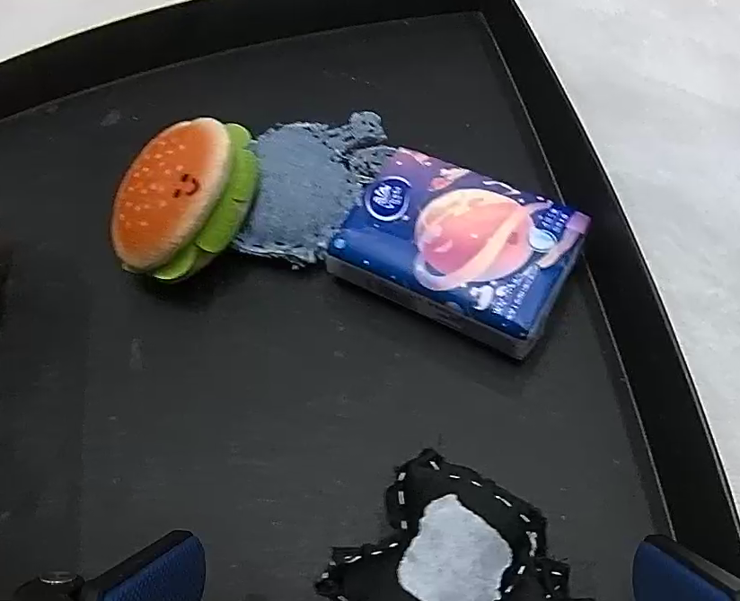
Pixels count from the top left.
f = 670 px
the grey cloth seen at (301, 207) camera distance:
0.231 m
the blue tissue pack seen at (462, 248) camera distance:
0.206 m
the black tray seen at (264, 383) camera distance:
0.212 m
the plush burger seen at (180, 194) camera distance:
0.217 m
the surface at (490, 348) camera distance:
0.211 m
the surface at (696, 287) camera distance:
0.209 m
